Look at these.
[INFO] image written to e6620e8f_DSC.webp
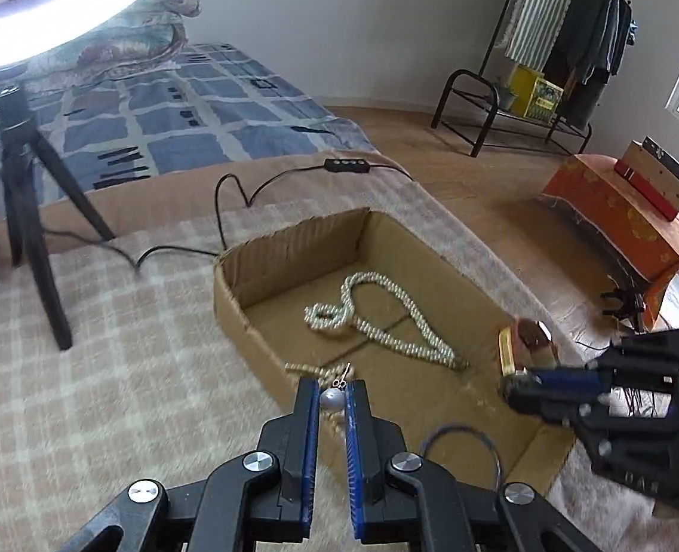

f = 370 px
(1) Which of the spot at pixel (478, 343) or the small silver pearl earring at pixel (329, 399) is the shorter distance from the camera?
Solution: That's the small silver pearl earring at pixel (329, 399).
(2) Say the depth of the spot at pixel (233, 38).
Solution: It's 48.7 inches away.
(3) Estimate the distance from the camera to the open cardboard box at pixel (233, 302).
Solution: Close to 8.7 inches.
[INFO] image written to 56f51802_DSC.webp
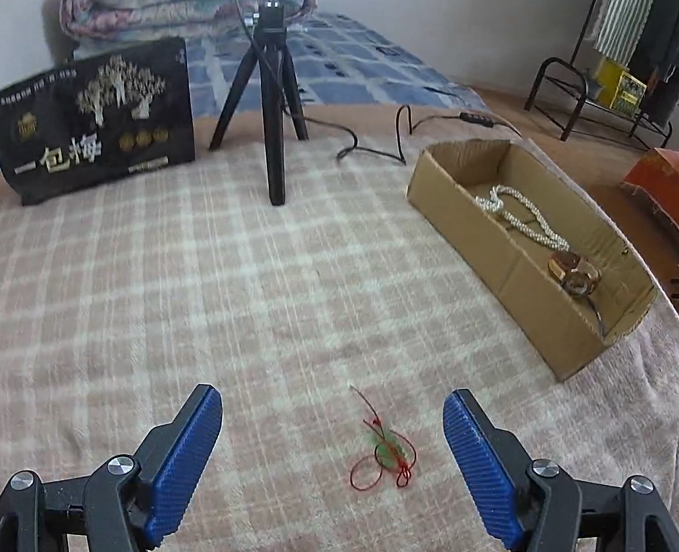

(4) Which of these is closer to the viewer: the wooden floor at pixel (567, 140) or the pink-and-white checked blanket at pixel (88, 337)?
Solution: The pink-and-white checked blanket, it seems.
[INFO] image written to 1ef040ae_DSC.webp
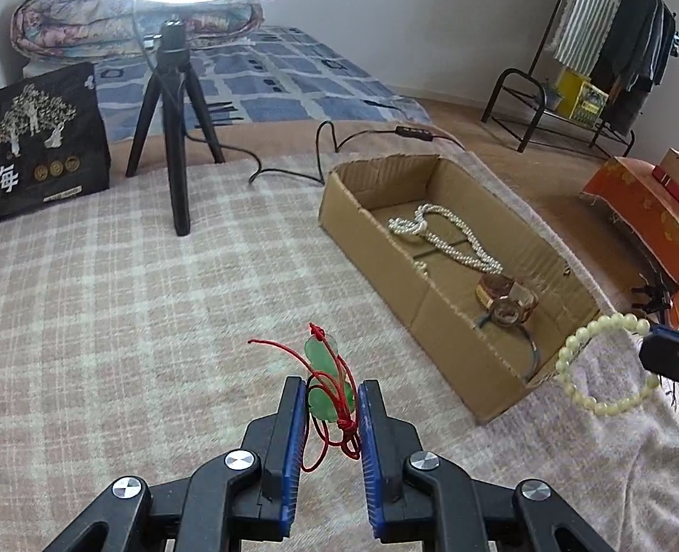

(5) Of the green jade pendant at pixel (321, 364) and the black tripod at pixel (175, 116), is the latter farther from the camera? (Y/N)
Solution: Y
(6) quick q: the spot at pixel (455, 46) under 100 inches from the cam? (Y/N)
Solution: Y
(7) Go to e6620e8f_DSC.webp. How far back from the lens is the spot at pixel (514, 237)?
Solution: It's roughly 47.9 inches from the lens.
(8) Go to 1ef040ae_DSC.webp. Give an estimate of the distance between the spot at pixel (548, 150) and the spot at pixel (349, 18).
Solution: About 53.5 inches, straight-line.
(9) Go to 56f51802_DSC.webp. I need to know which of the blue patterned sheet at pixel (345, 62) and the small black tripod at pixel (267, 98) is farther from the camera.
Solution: The blue patterned sheet.
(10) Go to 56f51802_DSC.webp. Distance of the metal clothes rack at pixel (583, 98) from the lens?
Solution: That's 54.4 inches.
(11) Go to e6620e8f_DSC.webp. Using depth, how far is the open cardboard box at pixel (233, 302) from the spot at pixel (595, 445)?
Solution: Just about 8.7 inches.
